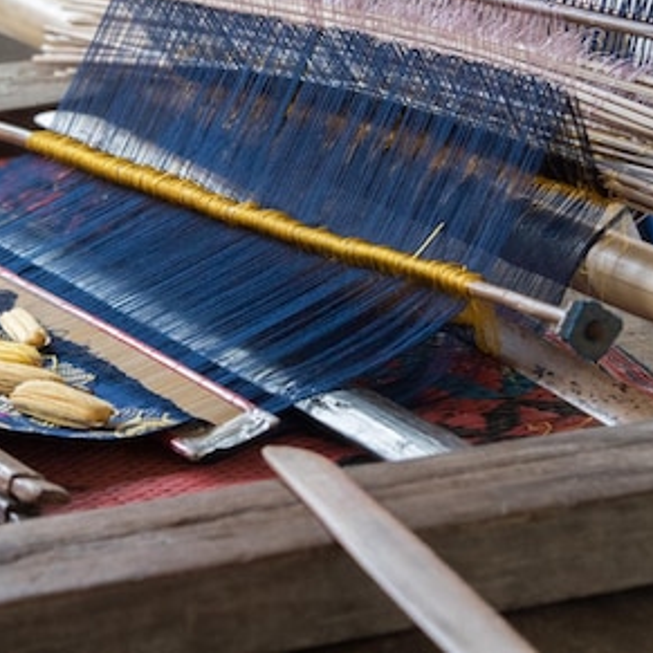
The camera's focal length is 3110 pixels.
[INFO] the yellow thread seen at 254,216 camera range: 2.89 m.
